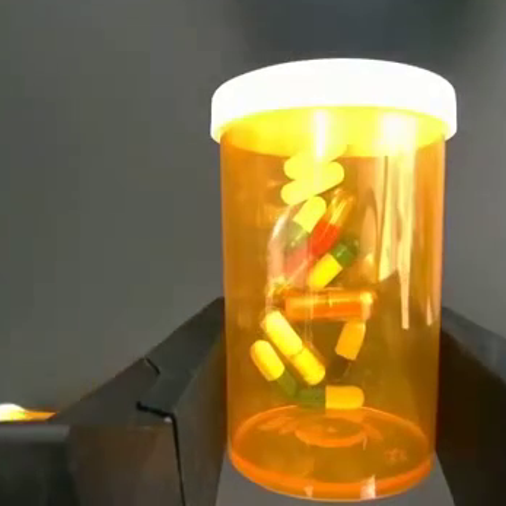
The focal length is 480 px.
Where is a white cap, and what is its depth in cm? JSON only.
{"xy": [317, 82], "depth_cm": 7.5}
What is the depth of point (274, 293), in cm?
8.0
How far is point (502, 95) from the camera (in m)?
0.264
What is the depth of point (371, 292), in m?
0.078
